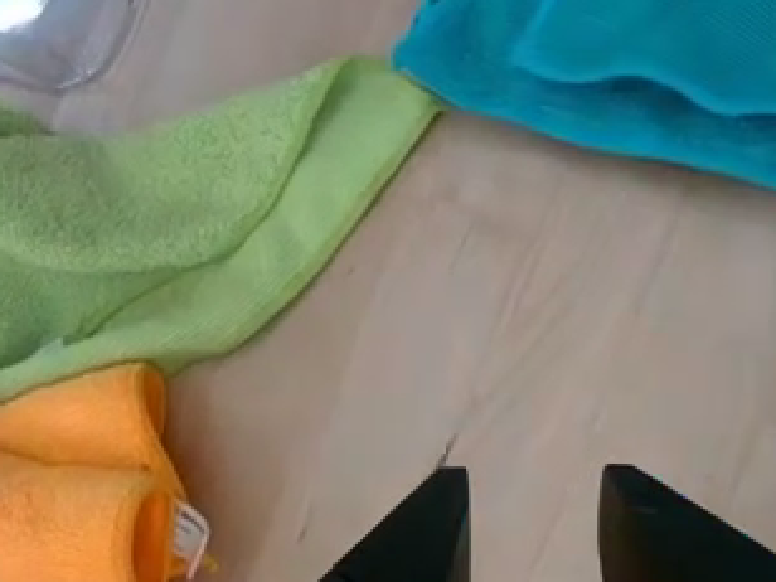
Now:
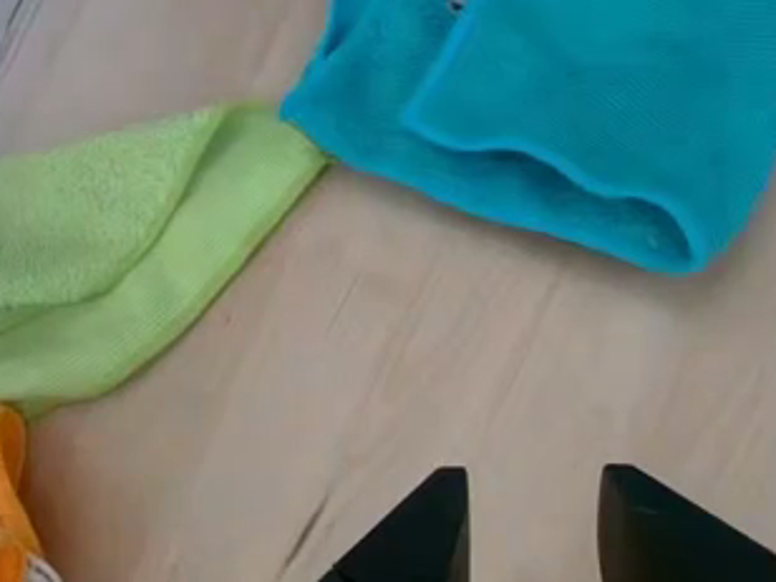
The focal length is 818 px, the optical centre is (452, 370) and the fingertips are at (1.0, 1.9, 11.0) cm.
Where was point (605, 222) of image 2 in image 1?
[730, 144]
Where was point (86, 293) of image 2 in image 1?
[215, 253]
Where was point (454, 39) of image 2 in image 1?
out of view
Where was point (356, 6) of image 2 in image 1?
out of view
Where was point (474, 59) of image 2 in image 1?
out of view
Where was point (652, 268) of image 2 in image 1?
out of view
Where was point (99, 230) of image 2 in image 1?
[223, 193]
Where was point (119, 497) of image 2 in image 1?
[256, 445]
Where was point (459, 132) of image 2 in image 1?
[572, 64]
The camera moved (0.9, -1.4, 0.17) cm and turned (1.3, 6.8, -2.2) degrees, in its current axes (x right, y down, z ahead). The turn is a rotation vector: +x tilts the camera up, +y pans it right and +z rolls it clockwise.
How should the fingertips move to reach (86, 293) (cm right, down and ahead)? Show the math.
Same point in image 1: (215, 253)
Lens distortion: small
With the camera's turn undone = (215, 253) rotated by (-1.3, -6.8, 2.2) degrees = (111, 256)
Disparity in y = 256 - 293 = -37 px
Pixels from centre = 256 - 370 = -114 px
Depth = (focal length * move down - pixels from centre * move ahead) / disparity = (818 * (-1.4) - (-114) * 0.17) / (-37) = (-1145.2 - (-19.38)) / (-37) = -1125.82 / (-37) = 30.4 cm
Right of the camera = (x - centre x) * depth / focal length = (86 - 452) * 30.4 / 818 = -13.6 cm
Down from the camera = (y - centre y) * depth / focal length = (293 - 370) * 30.4 / 818 = -2.9 cm
Offset = (right, down, depth) - fingertips = (-13.6, -2.9, 30.4) - (1.0, 1.9, 11.0) = (-14.6, -4.8, 19.4) cm
Between the fingers? no
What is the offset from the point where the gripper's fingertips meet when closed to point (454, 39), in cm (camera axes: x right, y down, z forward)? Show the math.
Same point in image 1: out of view, so can't triangulate
Depth by eye: about 27.5 cm
Right of the camera = (x - centre x) * depth / focal length = (454 - 452) * 27.5 / 818 = 0.1 cm
Down from the camera = (y - centre y) * depth / focal length = (39 - 370) * 27.5 / 818 = -11.1 cm
Offset = (right, down, depth) - fingertips = (0.1, -11.1, 27.5) - (1.0, 1.9, 11.0) = (-0.9, -13.0, 16.5) cm
Between the fingers? no
